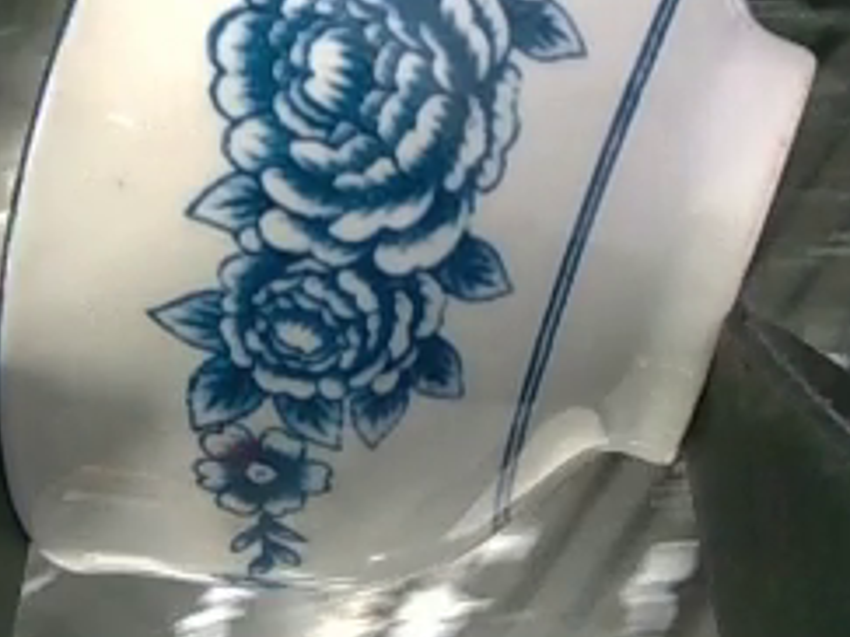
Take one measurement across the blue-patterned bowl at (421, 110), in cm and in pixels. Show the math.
Actual span ≈ 6.6 cm
Opposite edges: (70, 13), (744, 269)
Span in the image = sqrt((744 - 70)^2 + (269 - 13)^2) = 721 px
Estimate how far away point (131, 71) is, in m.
0.110
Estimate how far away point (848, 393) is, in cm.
11.2
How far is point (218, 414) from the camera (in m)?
0.106
